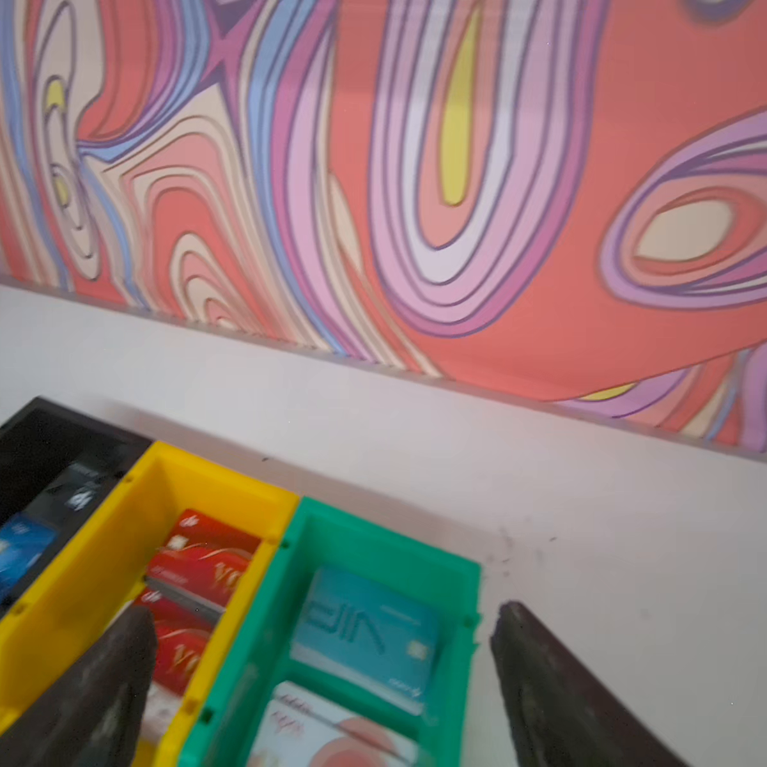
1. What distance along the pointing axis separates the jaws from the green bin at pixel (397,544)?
0.137 m.
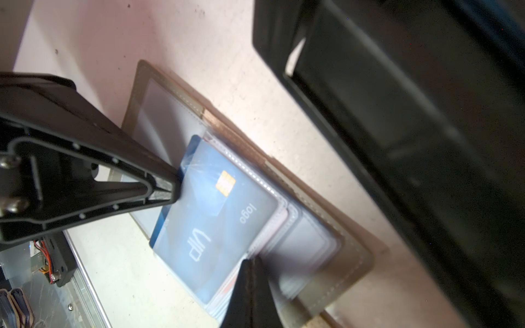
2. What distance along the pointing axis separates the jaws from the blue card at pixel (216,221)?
0.013 m.
